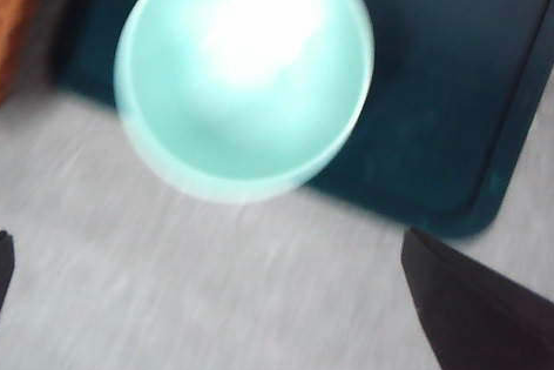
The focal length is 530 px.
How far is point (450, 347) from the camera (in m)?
0.103
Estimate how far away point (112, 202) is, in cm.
31.8
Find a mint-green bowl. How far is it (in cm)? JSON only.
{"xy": [243, 61], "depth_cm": 30.3}
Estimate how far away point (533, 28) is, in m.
0.272
